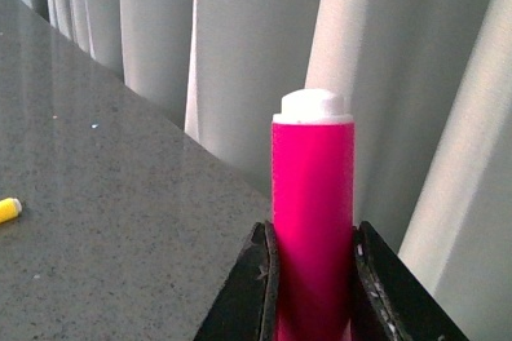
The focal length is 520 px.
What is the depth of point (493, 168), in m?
0.30
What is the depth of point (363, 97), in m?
0.37
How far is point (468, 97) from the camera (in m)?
0.29
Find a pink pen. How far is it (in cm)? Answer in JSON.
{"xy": [313, 131], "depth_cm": 8.7}
